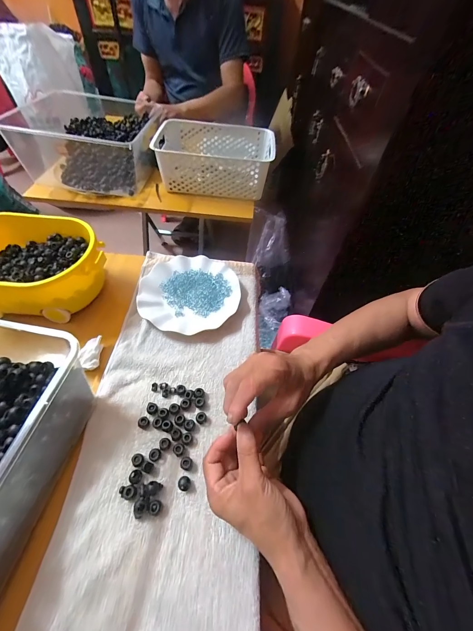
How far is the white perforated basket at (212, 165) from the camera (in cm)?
73.3
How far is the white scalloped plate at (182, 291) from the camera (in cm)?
50.1
